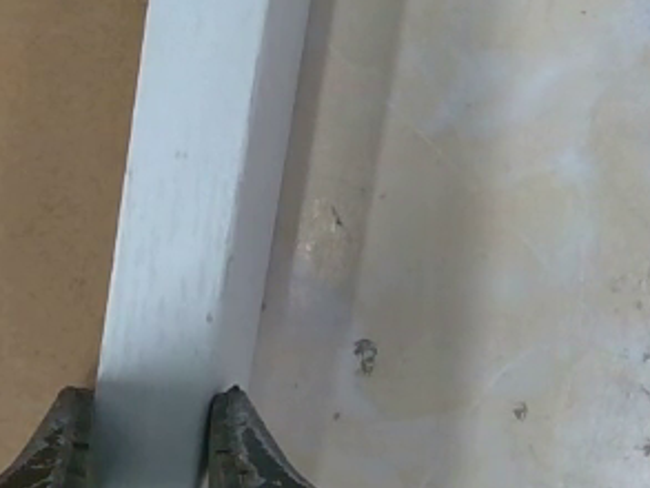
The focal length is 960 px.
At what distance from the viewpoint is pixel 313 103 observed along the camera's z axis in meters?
0.157

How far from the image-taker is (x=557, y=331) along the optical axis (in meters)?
0.154

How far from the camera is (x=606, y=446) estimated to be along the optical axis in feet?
0.505

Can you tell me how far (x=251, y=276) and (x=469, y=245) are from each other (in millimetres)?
35

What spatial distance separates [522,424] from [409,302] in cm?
2.6

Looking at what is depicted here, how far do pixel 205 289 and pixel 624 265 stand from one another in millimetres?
64

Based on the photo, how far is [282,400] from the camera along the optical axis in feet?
0.531

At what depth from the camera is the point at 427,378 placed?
0.517ft

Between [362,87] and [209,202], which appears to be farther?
[362,87]

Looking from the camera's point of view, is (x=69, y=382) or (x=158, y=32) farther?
(x=69, y=382)

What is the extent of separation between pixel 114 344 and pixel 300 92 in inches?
2.04

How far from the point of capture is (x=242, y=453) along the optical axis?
0.113 meters

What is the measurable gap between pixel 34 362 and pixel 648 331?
96 mm

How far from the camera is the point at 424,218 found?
156mm

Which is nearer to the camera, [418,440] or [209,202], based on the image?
[209,202]

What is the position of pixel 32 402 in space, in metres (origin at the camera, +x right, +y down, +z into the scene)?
(-0.049, 0.026, 0.154)

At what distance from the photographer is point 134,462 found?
0.448 ft

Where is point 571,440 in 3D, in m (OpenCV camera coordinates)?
(0.038, 0.031, 0.155)

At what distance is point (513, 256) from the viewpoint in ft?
0.505

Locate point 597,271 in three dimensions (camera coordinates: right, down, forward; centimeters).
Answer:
(4.0, 0.4, 15.2)

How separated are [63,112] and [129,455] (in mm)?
55
